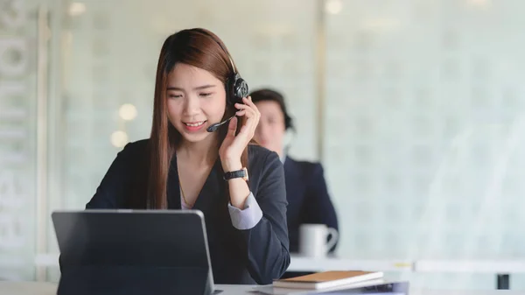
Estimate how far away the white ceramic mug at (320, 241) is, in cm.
669.9
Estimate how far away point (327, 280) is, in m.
2.900
